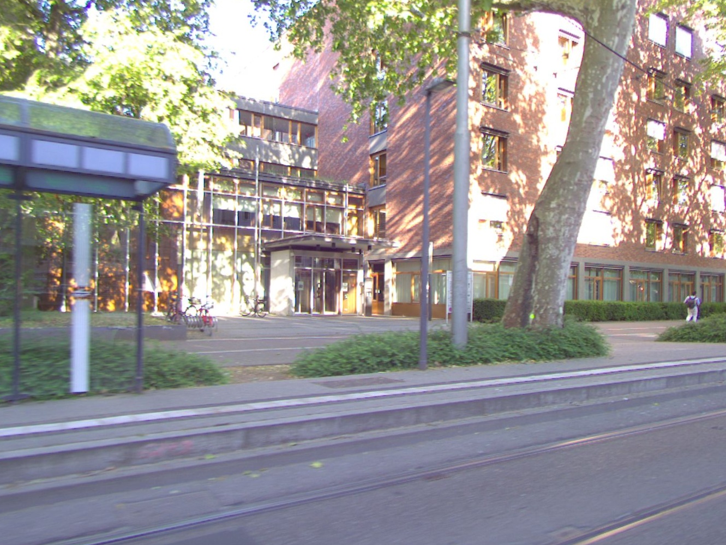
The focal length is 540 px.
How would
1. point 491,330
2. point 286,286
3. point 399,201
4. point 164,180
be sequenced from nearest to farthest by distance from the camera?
point 164,180
point 491,330
point 286,286
point 399,201

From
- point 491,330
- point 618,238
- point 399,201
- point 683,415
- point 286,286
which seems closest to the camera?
point 683,415

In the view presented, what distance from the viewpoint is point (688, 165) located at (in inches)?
1545

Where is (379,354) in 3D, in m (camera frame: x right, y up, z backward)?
(0.27, -1.32, -9.07)

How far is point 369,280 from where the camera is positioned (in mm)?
32297

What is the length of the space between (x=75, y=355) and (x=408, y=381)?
413 centimetres

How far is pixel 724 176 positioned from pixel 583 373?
4188 cm

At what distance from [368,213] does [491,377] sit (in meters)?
25.0

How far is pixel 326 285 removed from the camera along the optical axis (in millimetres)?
31325

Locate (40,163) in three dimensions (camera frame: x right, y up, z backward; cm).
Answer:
(-281, 92, -445)

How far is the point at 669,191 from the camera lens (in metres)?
38.1

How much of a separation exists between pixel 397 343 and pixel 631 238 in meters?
30.2

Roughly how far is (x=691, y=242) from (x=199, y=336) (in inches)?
1452

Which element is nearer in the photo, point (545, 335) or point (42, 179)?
point (42, 179)

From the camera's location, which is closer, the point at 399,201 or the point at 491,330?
the point at 491,330

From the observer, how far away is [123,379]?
21.2 ft

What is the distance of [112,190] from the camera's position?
20.0 feet

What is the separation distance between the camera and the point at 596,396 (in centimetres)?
747

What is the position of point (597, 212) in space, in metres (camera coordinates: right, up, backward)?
(13.44, 3.34, -32.76)

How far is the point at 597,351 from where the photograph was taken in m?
11.4

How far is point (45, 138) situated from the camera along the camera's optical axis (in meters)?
4.50

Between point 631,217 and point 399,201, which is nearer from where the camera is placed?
point 399,201

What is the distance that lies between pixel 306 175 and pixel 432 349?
71.7 ft
